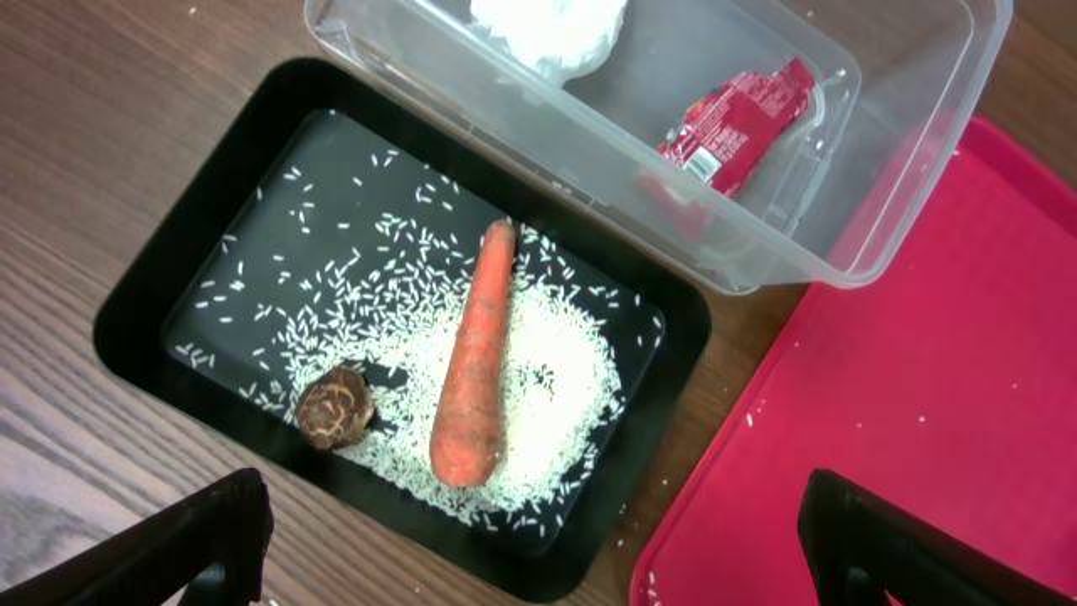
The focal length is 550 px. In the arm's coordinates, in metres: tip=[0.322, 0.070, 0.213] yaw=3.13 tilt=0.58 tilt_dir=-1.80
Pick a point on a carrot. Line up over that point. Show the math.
Carrot: pixel (465, 438)
Where the gripper would land: (484, 410)
Offset right in the image ≈ -0.010 m
Offset up in the image ≈ -0.014 m
Image right, in the arm's axes = (cos(yaw), sin(yaw)) = (cos(3.13), sin(3.13)) = (-1.000, 0.012)
Image up, in the arm's axes = (-sin(yaw), cos(yaw)) = (-0.012, -1.000)
Move = offset right · image right + offset up · image up = -0.010 · (-1.000, 0.012) + (-0.014) · (-0.012, -1.000) = (0.010, 0.014) m
New position = tip + move = (0.322, 0.070) + (0.010, 0.014) = (0.332, 0.084) m
Distance to move = √(0.010² + 0.014²) = 0.017 m
Lined up already (within 0.02 m)? 0.017 < 0.02, so yes
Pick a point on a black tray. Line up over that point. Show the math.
Black tray: pixel (293, 128)
Where the gripper would land: (484, 410)
Offset right in the image ≈ -0.110 m
Offset up in the image ≈ 0.156 m
Image right, in the arm's axes = (cos(yaw), sin(yaw)) = (cos(3.13), sin(3.13)) = (-1.000, 0.012)
Image up, in the arm's axes = (-sin(yaw), cos(yaw)) = (-0.012, -1.000)
Move = offset right · image right + offset up · image up = -0.110 · (-1.000, 0.012) + 0.156 · (-0.012, -1.000) = (0.108, -0.157) m
New position = tip + move = (0.322, 0.070) + (0.108, -0.157) = (0.430, -0.087) m
Distance to move = √(0.108² + (-0.157)²) = 0.191 m
Lined up already (within 0.02 m)? 0.191 ≥ 0.02, so no
